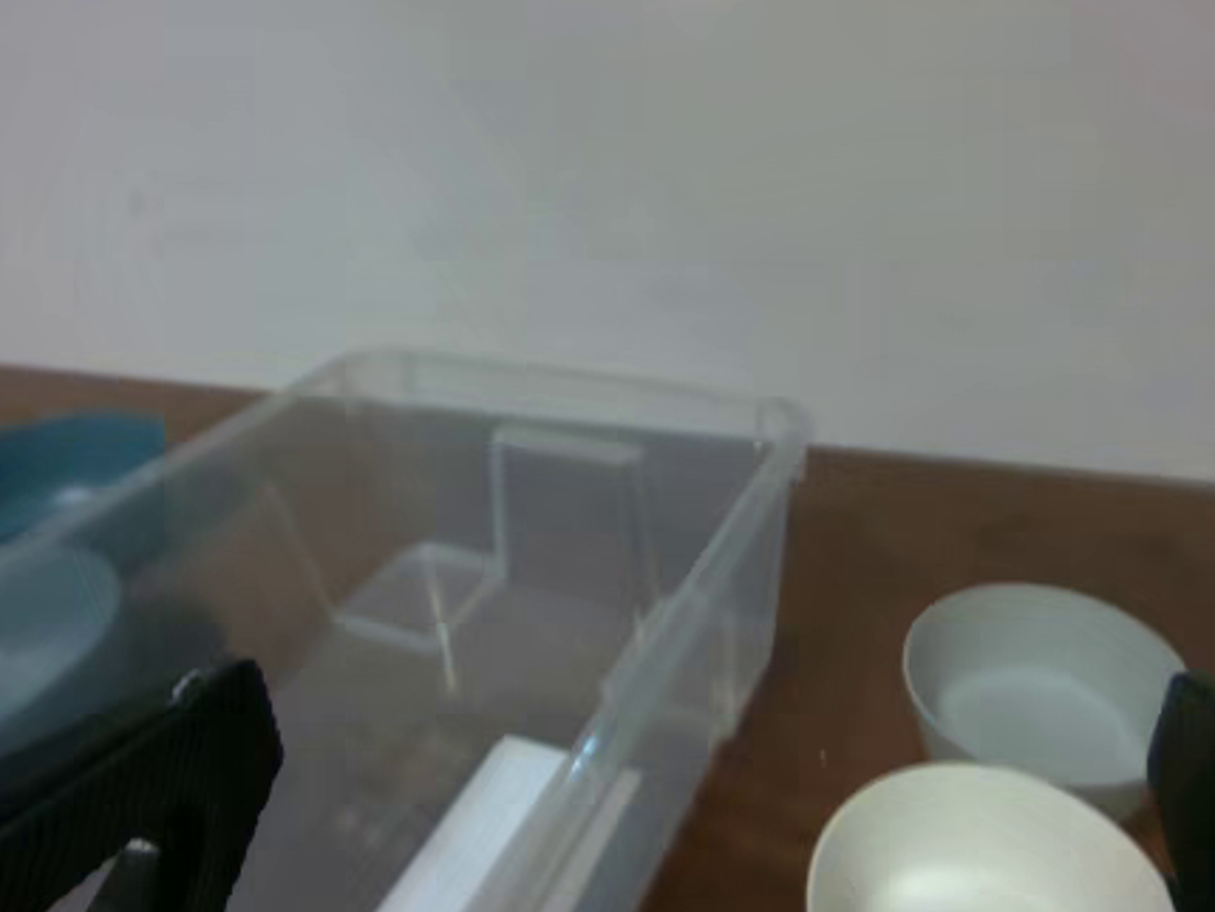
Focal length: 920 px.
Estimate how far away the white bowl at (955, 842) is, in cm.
31.6
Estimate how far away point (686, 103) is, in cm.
57.5
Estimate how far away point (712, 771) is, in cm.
40.4
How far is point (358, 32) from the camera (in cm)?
61.7
